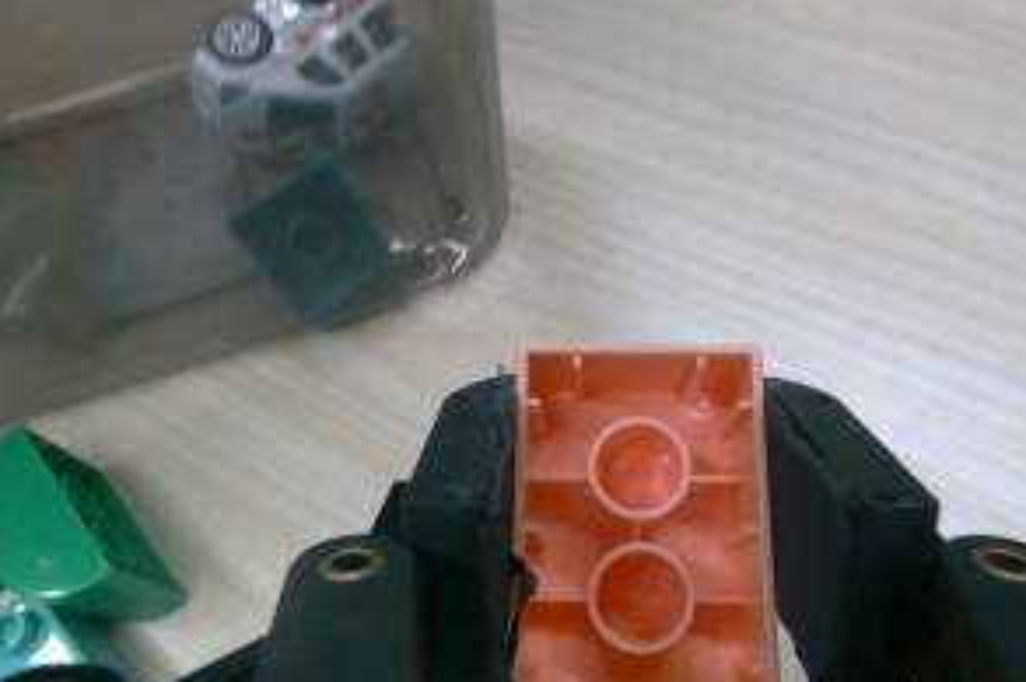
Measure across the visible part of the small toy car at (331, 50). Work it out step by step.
True size ~ 6.1 cm
Edge pixels: (219, 127), (393, 9)
Size in pixels = sqrt((393 - 219)**2 + (127 - 9)**2) = 210 px
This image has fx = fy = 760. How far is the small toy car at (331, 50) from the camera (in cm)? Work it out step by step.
Depth = focal length * true size / size in pixels = 760 * 6.1 / 210 = 22.1 cm
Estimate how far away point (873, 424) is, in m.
0.193
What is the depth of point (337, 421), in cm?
20.4
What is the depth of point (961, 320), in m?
0.205
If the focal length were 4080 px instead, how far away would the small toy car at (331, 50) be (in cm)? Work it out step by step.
Depth = focal length * true size / size in pixels = 4080 * 6.1 / 210 = 118.5 cm
